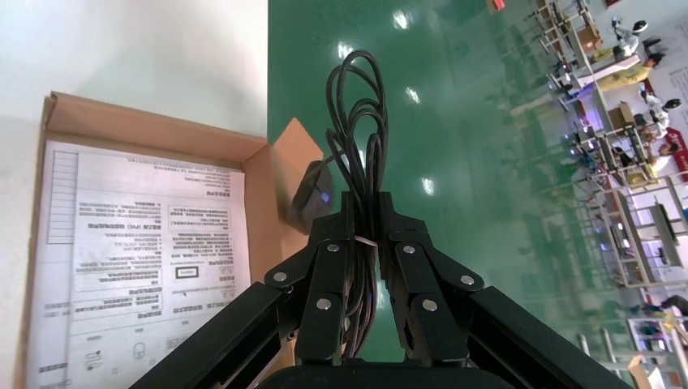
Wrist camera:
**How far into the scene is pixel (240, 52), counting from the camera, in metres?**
0.400 metres

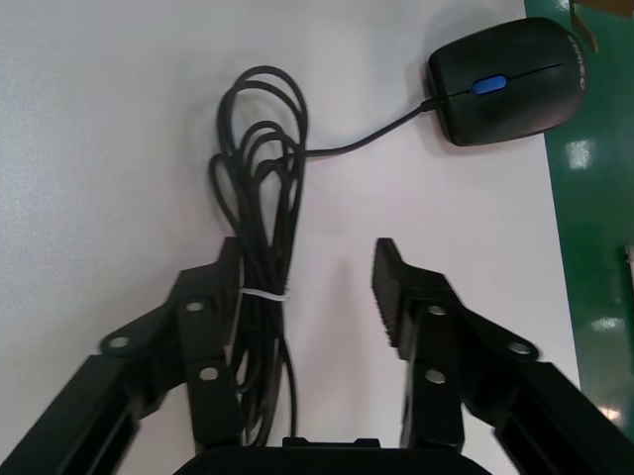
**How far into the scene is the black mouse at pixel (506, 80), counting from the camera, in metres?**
0.200 metres

